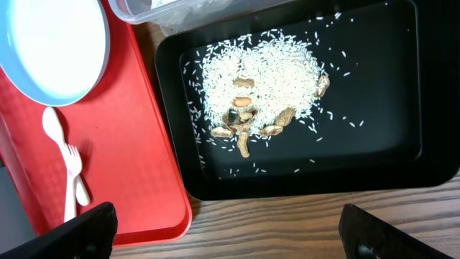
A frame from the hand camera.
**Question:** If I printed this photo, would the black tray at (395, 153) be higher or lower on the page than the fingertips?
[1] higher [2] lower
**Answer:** 1

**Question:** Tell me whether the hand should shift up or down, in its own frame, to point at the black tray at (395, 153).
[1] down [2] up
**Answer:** 1

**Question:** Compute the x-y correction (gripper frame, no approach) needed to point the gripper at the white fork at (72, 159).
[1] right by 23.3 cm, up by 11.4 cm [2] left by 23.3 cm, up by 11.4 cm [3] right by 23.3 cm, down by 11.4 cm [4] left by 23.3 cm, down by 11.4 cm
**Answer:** 4

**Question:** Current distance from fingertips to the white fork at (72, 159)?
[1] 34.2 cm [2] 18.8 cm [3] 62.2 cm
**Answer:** 1

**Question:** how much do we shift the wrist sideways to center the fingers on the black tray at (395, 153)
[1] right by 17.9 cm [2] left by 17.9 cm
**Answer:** 1

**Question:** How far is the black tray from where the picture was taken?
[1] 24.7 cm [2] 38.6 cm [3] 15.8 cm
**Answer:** 1

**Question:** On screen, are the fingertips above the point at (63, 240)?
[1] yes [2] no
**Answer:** 1

